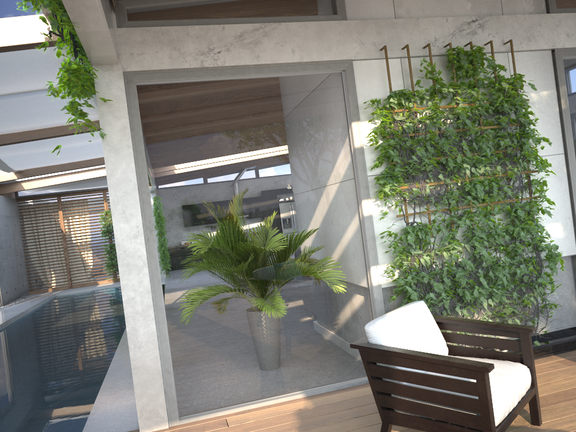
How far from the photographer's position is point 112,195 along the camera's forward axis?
11.9 feet

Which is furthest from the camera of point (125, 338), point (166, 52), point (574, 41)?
point (125, 338)

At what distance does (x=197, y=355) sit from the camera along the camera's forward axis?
150 inches

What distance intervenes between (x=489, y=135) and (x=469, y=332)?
1.98 m

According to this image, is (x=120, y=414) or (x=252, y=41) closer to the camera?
(x=252, y=41)

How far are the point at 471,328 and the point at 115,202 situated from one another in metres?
2.62

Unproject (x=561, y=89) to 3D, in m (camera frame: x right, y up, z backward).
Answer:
(2.52, 1.17, -4.60)

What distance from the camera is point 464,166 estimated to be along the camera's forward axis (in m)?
4.04

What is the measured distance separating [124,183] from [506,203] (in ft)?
10.5

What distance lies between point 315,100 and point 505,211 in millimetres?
1933

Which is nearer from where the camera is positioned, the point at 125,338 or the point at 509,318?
the point at 509,318

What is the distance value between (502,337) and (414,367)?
2.21 meters

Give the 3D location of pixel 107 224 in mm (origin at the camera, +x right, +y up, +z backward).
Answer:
(-5857, -282, -16157)

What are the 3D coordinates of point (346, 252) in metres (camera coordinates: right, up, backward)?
(0.48, -0.30, -4.11)

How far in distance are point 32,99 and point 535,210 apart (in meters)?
6.59

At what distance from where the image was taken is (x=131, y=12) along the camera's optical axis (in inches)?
148

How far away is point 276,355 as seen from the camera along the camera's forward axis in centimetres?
395

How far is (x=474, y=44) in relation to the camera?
4381 millimetres

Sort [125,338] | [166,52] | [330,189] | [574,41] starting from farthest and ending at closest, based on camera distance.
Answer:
[125,338], [574,41], [330,189], [166,52]

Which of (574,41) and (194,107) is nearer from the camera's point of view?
(194,107)

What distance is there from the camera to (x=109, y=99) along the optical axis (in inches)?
140

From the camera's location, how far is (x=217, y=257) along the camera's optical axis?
386 centimetres

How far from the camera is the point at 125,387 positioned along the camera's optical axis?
4.90 metres
